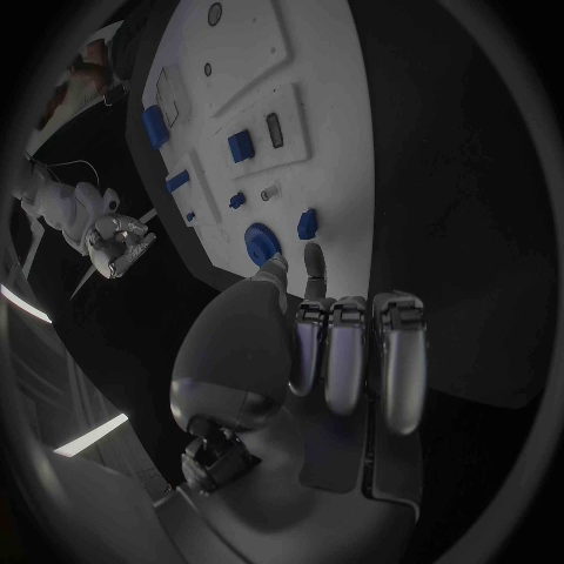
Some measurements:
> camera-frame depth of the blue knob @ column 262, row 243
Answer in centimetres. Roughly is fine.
I'd estimate 20 cm.
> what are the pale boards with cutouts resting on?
They're on the white tabletop.
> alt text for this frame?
Fisheye wrist-camera view of a robot hand reaching toward blue parts on a white table.
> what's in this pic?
A metallic multi-fingered robot hand is over a white tabletop with pale boards and several blue pieces, with dark floor around it and another robot-like machine off to the left.
